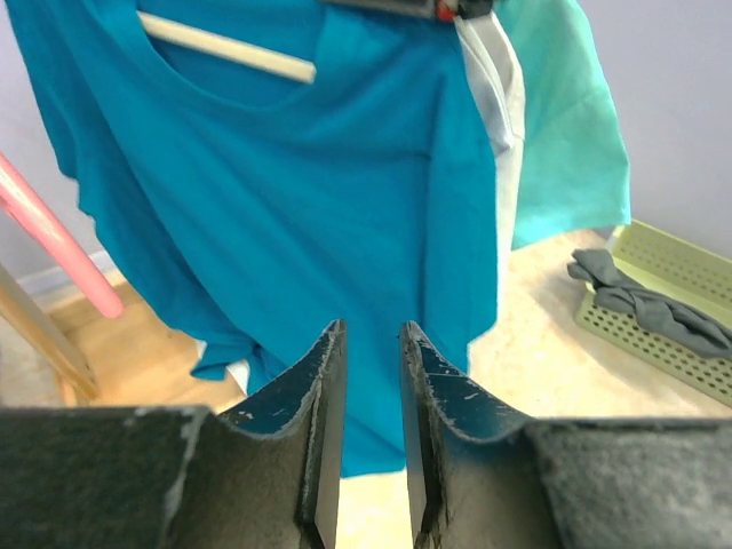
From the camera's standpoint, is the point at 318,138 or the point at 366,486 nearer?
the point at 318,138

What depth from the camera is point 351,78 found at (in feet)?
0.85

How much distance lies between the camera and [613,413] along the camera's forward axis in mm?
602

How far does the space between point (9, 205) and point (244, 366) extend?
0.39m

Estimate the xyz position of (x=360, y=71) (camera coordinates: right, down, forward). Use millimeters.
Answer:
(-6, -116, 254)

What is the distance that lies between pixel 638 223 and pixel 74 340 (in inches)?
35.13

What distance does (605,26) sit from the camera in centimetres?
73.9

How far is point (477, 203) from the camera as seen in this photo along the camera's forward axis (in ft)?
0.92

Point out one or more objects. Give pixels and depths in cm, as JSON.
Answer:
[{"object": "shirt", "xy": [309, 206], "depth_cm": 32.0}]

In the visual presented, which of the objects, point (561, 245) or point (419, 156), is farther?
point (561, 245)

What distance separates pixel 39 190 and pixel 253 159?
49.2 cm

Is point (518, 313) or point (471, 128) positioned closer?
point (471, 128)

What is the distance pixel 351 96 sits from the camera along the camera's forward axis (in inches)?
10.47

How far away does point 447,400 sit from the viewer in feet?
0.27

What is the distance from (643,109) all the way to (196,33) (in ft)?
2.40

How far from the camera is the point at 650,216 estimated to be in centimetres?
78.3

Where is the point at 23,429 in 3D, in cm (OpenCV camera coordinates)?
(-2.7, 1.2, 3.4)

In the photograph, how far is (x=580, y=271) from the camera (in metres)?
0.66
